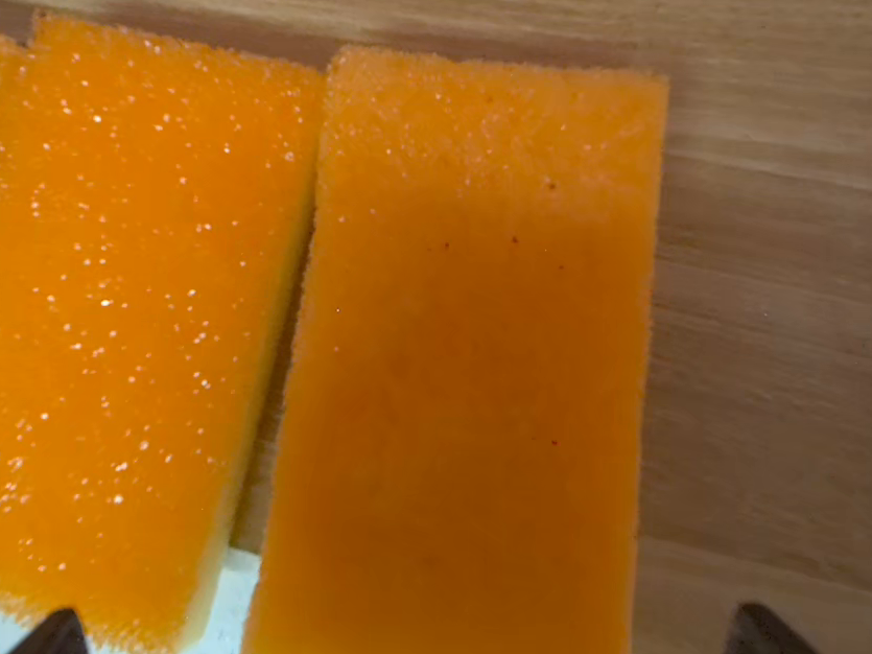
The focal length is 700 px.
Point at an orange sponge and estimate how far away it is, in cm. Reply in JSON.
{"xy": [452, 511], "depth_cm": 12.9}
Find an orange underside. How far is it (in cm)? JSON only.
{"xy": [84, 384], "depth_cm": 14.1}
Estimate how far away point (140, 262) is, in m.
0.144
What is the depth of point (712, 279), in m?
0.151
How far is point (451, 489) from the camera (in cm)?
13.0
